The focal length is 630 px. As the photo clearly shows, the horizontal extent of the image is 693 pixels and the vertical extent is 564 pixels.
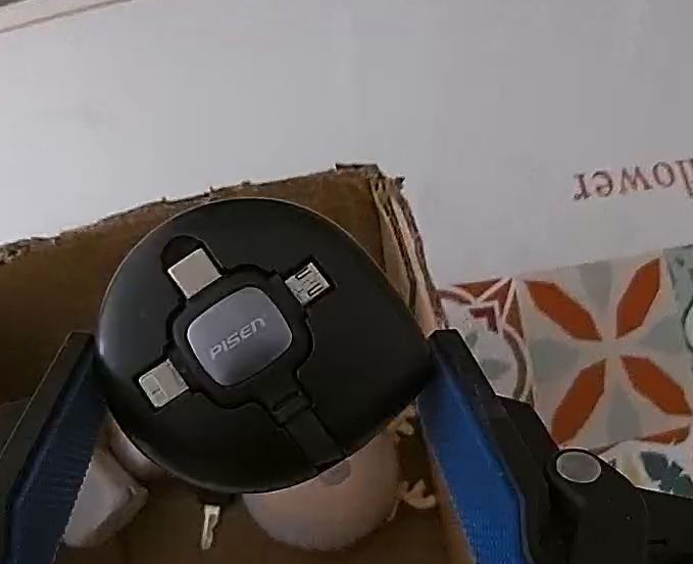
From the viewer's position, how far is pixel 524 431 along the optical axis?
9.1 centimetres

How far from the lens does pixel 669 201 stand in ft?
1.125

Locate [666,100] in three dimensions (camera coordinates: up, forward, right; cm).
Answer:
(11.0, 36.5, 21.5)

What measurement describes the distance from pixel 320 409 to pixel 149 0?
440 mm

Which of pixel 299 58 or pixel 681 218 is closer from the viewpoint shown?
pixel 681 218

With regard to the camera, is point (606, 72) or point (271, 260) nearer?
point (271, 260)

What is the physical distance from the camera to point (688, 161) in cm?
35.0

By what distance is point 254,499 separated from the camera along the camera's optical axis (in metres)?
0.267

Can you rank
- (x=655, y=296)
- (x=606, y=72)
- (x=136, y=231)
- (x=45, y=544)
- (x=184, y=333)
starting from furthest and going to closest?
(x=606, y=72) > (x=655, y=296) > (x=136, y=231) > (x=184, y=333) > (x=45, y=544)

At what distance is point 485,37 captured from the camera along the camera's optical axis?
0.396m

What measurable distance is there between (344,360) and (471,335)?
0.232 m

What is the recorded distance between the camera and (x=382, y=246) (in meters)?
0.234

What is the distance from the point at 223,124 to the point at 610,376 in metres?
0.280

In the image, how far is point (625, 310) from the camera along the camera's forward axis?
32.4 centimetres

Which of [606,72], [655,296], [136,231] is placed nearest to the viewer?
[136,231]

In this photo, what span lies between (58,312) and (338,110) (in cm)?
22.1

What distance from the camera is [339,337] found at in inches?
4.25

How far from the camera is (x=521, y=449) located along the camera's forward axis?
8.7cm

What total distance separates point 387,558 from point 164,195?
0.248m

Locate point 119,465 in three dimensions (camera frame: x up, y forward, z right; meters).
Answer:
(-0.093, 0.287, -0.108)

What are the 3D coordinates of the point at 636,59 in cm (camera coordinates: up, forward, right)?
(14.2, 37.9, 20.3)

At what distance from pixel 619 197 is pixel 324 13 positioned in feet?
0.781

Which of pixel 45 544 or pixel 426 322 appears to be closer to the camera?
pixel 45 544
